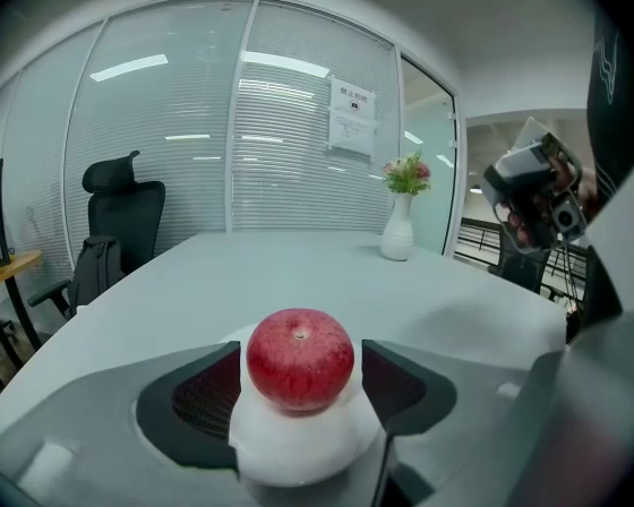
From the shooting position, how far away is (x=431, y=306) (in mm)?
259

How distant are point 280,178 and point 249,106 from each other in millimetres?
434

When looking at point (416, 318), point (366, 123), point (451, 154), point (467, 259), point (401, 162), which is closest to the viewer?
point (416, 318)

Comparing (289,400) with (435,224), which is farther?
(435,224)

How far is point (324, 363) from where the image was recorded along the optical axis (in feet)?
0.250

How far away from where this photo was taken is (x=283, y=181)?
88.8 cm

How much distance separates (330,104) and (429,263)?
1.027 m

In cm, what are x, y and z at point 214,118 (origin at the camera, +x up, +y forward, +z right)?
(70.9, 66.7, -52.2)

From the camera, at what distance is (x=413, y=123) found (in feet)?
3.723

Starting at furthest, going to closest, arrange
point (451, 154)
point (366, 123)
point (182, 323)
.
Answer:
point (451, 154) → point (366, 123) → point (182, 323)

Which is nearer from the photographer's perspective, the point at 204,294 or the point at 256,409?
the point at 256,409

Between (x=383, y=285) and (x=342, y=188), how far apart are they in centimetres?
83.4

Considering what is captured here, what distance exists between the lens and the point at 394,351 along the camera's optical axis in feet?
0.231

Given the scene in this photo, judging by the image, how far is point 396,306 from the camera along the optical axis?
0.259 meters

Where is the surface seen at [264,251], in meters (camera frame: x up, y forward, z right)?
(0.006, 0.511, -0.162)

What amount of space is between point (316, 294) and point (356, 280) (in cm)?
10.7

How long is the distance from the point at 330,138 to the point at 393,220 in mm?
720

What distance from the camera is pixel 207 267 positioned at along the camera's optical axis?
35.9 centimetres

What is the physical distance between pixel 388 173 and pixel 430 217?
1.334 m

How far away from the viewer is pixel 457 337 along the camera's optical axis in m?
0.181

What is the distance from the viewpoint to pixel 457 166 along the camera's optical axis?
4.694 feet

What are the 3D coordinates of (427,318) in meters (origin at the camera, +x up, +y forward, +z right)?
(-0.098, 0.226, 0.169)
